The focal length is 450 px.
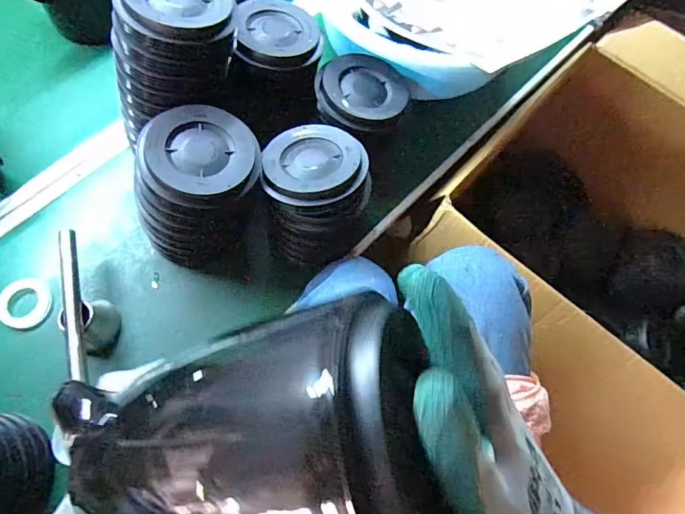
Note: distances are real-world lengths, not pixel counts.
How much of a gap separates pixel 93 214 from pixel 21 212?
0.10 meters

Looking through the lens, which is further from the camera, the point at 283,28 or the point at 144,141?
the point at 283,28

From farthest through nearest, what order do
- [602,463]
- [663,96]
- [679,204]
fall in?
[679,204], [663,96], [602,463]

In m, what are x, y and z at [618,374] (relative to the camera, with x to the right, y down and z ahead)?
(0.325, 0.138, 0.580)

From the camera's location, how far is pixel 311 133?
0.51 metres

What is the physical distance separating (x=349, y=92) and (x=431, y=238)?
0.728 feet

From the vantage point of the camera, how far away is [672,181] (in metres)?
0.82

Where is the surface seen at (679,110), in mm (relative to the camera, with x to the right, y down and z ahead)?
(534, -239, 757)

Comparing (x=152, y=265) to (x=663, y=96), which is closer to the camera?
(x=152, y=265)

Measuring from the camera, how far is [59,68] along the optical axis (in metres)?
0.63

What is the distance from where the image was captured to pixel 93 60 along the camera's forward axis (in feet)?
2.18

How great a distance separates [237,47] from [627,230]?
788 millimetres

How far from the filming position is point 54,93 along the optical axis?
62.8 centimetres

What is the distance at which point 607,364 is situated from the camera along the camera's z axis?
0.58 meters

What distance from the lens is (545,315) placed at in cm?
57.6

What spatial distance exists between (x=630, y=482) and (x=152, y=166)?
2.261 feet

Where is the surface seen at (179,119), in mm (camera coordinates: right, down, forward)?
(-173, -145, 446)

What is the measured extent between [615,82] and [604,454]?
0.59 metres

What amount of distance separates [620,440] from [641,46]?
0.64 meters

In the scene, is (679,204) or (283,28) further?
(679,204)

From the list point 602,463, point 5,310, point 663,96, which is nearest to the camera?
point 5,310

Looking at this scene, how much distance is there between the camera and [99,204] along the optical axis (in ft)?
1.84

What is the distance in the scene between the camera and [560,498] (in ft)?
0.76
